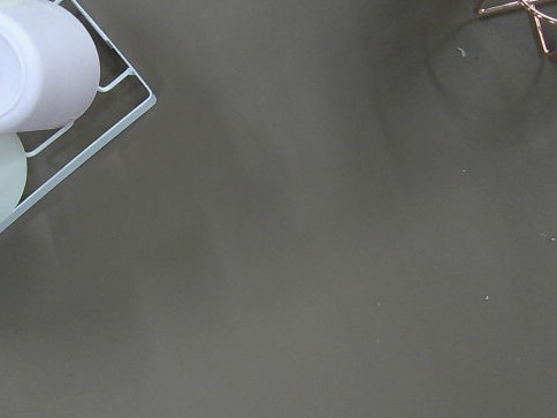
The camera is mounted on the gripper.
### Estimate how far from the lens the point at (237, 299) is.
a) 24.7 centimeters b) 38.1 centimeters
b

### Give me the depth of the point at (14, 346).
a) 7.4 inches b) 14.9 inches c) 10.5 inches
b

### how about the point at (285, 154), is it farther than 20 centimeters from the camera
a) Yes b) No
a

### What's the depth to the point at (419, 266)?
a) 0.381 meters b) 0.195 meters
a

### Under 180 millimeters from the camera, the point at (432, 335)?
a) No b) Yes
a

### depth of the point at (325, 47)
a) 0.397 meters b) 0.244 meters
a

